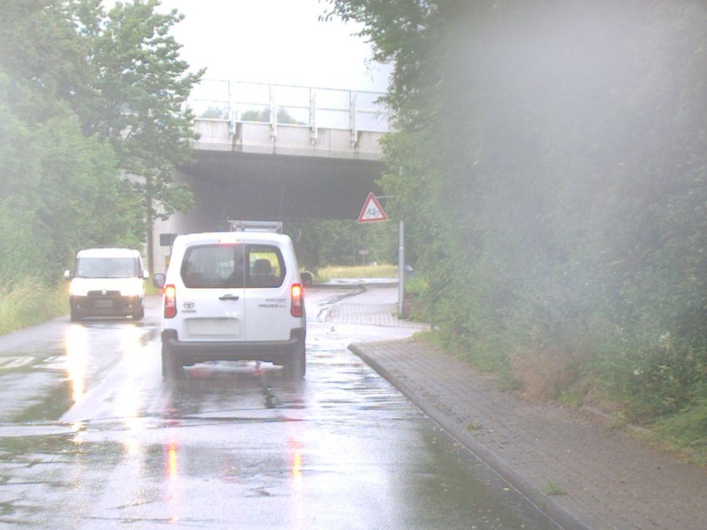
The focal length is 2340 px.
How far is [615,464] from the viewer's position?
15.7 m

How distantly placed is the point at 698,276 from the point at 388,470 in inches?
1594

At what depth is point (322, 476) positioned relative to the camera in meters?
28.1

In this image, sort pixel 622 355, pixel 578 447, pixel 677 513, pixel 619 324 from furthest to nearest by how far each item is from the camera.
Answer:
1. pixel 619 324
2. pixel 622 355
3. pixel 578 447
4. pixel 677 513

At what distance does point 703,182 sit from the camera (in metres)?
17.5

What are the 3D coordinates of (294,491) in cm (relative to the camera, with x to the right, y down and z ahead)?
(-71, 270, 2807)

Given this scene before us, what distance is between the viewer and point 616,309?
20424 mm

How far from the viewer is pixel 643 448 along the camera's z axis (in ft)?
54.6

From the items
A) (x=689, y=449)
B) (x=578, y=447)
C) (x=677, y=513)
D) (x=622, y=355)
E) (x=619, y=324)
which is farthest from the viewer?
(x=619, y=324)

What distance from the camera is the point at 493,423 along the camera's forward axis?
1928 centimetres

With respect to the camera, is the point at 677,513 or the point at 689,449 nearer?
the point at 677,513

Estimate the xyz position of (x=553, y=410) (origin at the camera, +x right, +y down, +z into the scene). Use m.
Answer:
(1.77, 1.28, 20.79)

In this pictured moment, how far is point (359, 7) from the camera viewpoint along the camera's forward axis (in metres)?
22.1

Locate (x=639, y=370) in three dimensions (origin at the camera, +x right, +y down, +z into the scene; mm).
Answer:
(2177, 798, 17903)

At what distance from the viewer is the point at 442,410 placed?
74.1 ft

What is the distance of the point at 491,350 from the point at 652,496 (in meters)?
16.2

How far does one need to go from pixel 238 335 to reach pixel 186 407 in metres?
1.07

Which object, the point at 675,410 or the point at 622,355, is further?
the point at 622,355

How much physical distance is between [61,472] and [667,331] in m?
5.13

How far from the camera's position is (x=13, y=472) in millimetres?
16769

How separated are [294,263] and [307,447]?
218 cm

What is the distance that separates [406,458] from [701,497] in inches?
1781
